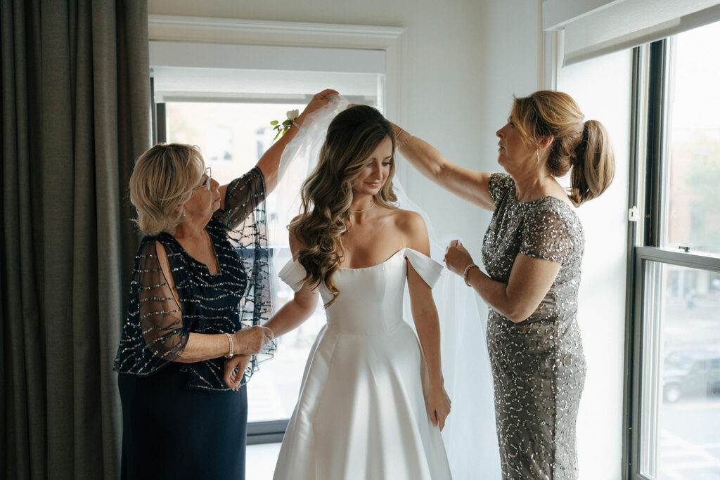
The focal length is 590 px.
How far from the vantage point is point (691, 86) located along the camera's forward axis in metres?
2.17

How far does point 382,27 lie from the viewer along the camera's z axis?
109 inches

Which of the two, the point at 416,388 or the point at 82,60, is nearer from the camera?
the point at 416,388

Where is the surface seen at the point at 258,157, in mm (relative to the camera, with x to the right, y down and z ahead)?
(-516, -422, 2980)

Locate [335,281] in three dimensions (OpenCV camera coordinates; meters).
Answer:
(-0.07, 0.12, 1.75)

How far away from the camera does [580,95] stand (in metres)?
2.35

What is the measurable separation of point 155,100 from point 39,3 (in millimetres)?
575

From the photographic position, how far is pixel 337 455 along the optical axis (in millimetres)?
1701

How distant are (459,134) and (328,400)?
5.43 feet

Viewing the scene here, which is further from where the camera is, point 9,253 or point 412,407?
point 9,253

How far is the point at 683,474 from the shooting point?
2281 millimetres

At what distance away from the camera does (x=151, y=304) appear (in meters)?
1.66

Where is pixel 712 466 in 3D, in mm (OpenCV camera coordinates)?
(1288, 830, 2143)

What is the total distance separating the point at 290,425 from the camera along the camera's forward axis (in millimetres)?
1798

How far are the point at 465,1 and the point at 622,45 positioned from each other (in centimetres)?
102

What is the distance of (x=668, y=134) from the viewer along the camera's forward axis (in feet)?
7.60

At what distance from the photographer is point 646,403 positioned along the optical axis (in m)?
2.45

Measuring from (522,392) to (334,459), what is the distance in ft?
1.96

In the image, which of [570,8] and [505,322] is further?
[570,8]

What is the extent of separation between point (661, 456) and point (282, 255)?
68.6 inches

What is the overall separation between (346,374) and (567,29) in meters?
1.55
